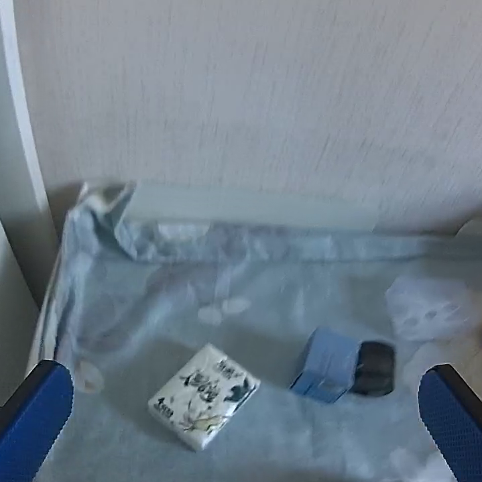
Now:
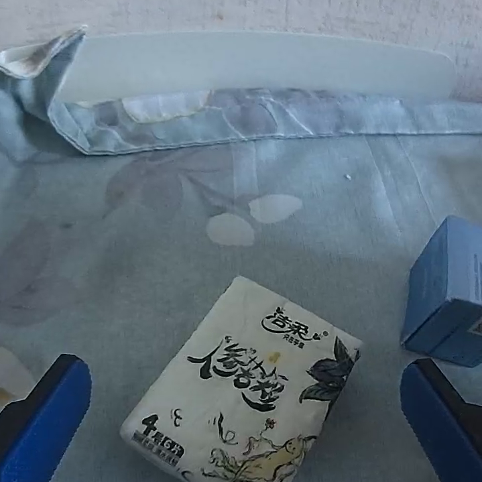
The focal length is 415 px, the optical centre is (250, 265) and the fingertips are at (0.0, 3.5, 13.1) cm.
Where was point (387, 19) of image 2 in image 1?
[326, 187]
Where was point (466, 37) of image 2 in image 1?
[387, 192]
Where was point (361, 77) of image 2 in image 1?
[307, 219]
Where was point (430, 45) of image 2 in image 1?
[358, 200]
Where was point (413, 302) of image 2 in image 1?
[296, 365]
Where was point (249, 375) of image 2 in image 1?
[204, 387]
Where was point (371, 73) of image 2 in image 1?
[313, 217]
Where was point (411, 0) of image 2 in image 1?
[345, 173]
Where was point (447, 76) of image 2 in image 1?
[368, 219]
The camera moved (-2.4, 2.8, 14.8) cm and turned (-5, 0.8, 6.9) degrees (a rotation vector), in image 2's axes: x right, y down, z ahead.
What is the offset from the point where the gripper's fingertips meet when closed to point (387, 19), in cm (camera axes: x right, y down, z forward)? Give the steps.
Match in image 1: (326, 187)
Lens distortion: too large to triangulate
Depth by eye: about 18.2 cm
Right of the camera: about 7.2 cm
Down from the camera: about -12.9 cm
From the fingertips = (right, down, depth) - fingertips = (7.2, -12.9, 18.2) - (0.0, 3.5, 13.1) = (7.2, -16.4, 5.1) cm
Between the fingers? no
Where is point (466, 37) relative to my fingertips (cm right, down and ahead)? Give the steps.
Match in image 1: (387, 192)
Lens distortion: too large to triangulate
Depth by eye: about 20.1 cm
Right of the camera: about 13.3 cm
Down from the camera: about -14.0 cm
From the fingertips = (right, down, depth) - fingertips = (13.3, -14.0, 20.1) - (0.0, 3.5, 13.1) = (13.3, -17.5, 7.0) cm
Between the fingers? no
